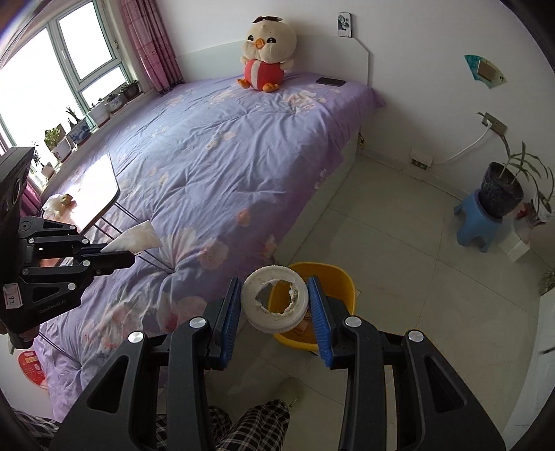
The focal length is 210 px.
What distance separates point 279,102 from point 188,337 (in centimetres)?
108.1

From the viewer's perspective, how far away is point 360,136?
1133 millimetres

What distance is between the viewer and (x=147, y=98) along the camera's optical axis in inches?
60.44

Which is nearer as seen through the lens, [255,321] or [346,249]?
[255,321]

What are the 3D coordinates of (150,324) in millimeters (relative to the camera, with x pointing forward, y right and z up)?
(396, -295, -225)

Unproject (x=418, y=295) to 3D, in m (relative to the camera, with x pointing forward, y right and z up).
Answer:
(0.771, 0.635, -0.302)

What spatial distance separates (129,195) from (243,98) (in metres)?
0.80

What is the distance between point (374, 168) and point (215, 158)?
99.5 centimetres

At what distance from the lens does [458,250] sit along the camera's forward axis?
833mm

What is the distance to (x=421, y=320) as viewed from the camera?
27.83 inches

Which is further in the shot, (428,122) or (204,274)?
(428,122)

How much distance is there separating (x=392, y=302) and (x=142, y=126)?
1.94 m

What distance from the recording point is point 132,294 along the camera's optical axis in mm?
439

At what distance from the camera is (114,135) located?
4.358ft

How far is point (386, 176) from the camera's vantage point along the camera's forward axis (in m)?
1.18

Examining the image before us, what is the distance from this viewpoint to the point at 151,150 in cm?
92.0

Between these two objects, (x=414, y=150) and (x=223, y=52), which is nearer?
(x=414, y=150)

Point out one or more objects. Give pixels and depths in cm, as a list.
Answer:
- yellow bin (342, 278): 53.5 cm
- white lid (275, 298): 53.7 cm
